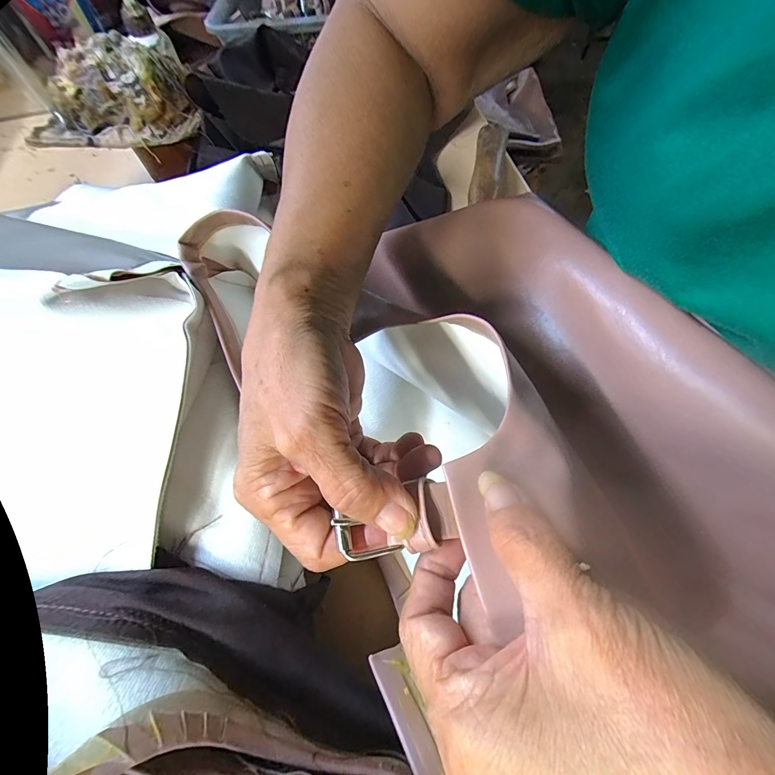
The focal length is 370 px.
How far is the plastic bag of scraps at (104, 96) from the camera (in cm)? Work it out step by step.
Edge pixels: (30, 135), (194, 135)
Actual span ≈ 16.0 cm
Span in the image = 194 - 30 = 164 px
Distance = focal length * actual span / span in the image = 370 * 16.0 / 164 = 36.1 cm
